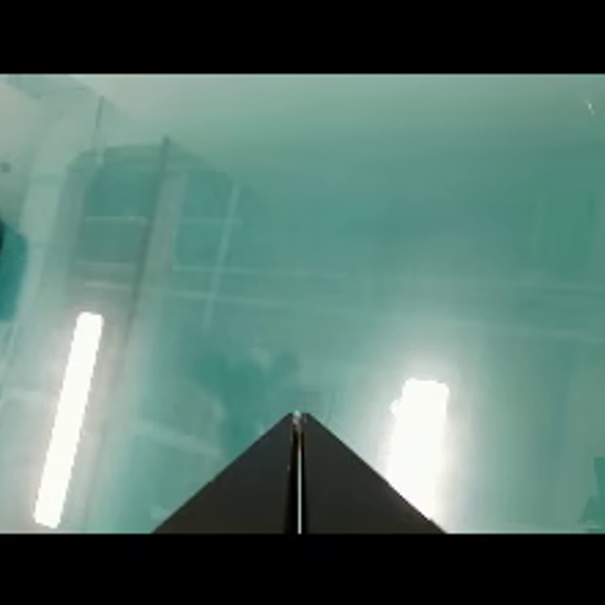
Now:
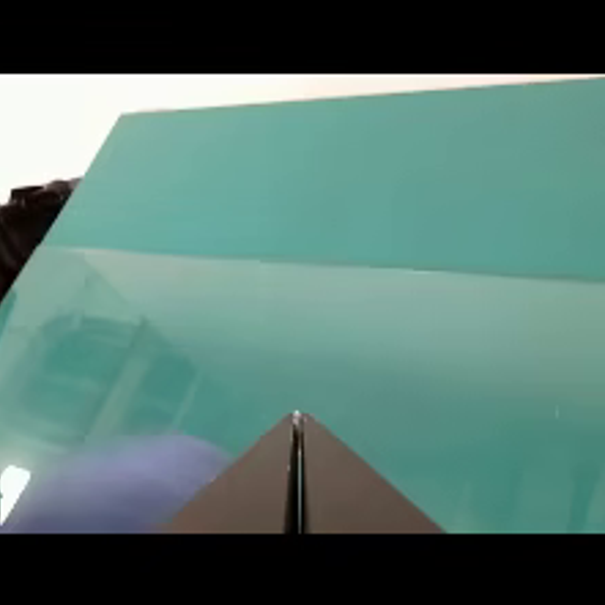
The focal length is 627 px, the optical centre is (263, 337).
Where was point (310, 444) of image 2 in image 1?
on the gripper
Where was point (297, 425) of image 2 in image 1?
on the gripper
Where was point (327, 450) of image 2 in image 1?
on the gripper
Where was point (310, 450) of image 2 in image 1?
on the gripper
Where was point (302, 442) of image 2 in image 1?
on the gripper
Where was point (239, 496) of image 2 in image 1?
on the gripper
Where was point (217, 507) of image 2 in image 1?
on the gripper
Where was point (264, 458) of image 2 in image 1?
on the gripper
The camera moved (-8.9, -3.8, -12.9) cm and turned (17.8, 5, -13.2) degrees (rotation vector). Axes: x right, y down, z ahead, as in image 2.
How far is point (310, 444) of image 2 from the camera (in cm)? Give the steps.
Match in image 1: it moves with the camera, so can't triangulate
Depth ≈ 14.6 cm
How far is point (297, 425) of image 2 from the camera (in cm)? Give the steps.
Match in image 1: it moves with the camera, so can't triangulate
Depth ≈ 16.0 cm
